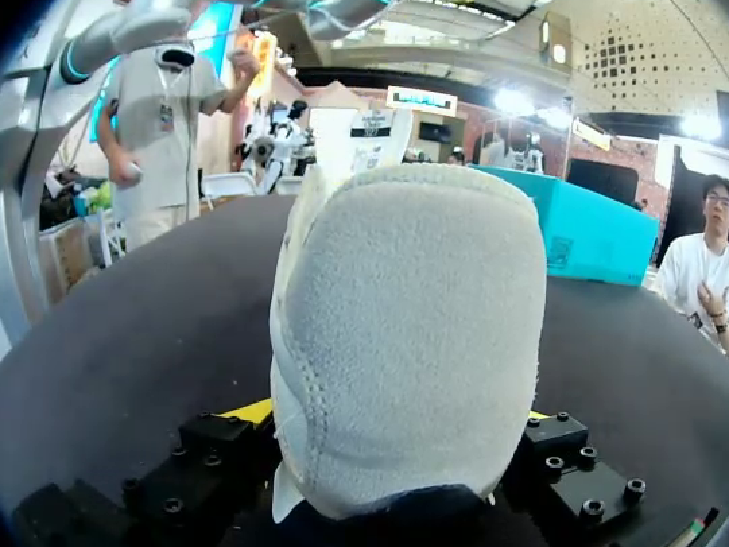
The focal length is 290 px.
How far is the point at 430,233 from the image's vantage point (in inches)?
2.10

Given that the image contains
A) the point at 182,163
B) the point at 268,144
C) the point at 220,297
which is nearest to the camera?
the point at 220,297

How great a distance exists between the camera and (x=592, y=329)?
22.2cm

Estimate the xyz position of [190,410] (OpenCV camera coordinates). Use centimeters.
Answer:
(-10.1, 7.4, 12.5)

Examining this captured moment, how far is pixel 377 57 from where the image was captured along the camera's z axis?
17.970ft

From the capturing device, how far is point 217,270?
0.307 meters

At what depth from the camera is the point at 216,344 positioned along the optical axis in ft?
0.601

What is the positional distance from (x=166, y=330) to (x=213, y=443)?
0.581ft

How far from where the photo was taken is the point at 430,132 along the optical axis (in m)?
5.850

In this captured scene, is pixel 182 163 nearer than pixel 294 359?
No

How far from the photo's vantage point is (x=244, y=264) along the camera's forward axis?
12.80 inches

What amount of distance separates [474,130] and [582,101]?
278.8 centimetres

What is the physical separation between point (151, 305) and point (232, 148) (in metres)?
4.559

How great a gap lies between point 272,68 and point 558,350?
6.158 m

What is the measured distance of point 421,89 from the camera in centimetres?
589.3

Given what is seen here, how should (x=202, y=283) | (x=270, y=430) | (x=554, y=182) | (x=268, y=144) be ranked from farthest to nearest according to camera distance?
(x=268, y=144), (x=554, y=182), (x=202, y=283), (x=270, y=430)

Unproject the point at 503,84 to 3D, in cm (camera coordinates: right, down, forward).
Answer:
(311.5, -457.3, 500.8)

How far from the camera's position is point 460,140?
5.687 m

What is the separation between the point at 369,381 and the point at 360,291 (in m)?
0.017

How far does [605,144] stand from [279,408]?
688.3 centimetres

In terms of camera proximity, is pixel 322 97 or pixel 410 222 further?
pixel 322 97

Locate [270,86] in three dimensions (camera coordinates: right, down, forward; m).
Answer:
(-1.808, -3.510, 4.270)

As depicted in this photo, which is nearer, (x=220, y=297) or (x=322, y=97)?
(x=220, y=297)
